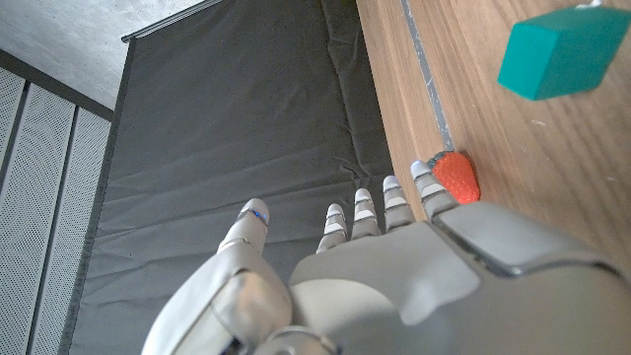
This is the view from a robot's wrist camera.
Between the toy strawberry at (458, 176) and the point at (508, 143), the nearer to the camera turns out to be the point at (508, 143).
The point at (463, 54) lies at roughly 0.19 m from the camera.
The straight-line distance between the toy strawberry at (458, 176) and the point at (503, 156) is 0.04 m.
